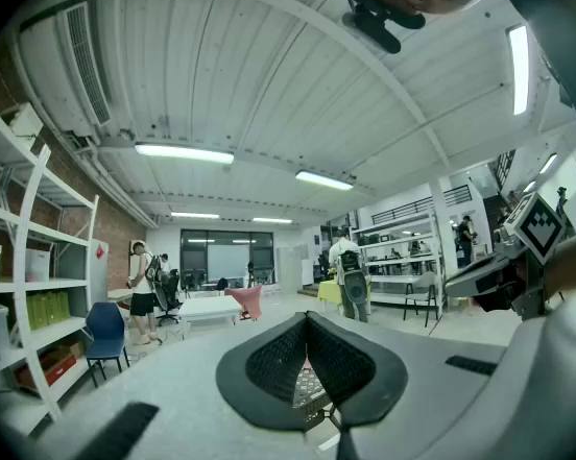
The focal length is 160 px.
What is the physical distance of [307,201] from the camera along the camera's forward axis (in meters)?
4.39

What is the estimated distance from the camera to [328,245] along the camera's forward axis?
21.483 ft

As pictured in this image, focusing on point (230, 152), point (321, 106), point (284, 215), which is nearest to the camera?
point (321, 106)

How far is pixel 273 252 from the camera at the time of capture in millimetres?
5879

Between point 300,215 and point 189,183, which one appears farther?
point 300,215

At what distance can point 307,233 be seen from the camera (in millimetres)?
6465

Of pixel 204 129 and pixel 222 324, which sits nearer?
pixel 222 324

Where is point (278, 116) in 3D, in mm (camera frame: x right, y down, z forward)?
(-138, -1367, 1674)

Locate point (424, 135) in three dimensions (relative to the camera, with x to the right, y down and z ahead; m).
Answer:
(2.052, -1.498, 1.713)

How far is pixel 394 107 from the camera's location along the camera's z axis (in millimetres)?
1393

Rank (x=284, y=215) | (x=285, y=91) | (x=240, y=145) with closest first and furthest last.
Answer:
(x=285, y=91) → (x=240, y=145) → (x=284, y=215)

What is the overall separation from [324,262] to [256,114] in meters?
5.55

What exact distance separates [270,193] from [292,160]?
1334mm

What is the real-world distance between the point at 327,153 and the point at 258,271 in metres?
4.53

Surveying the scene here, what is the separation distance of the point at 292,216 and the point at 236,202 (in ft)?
6.04

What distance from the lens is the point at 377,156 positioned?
2.06 meters

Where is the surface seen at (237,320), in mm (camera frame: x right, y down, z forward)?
(-508, 884, 1389)

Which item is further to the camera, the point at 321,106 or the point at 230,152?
the point at 230,152

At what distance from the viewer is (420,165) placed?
8.191 ft

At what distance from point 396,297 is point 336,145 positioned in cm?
328.5

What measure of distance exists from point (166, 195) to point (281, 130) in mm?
3118

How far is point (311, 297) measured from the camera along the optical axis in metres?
4.73

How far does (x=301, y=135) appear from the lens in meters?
2.00
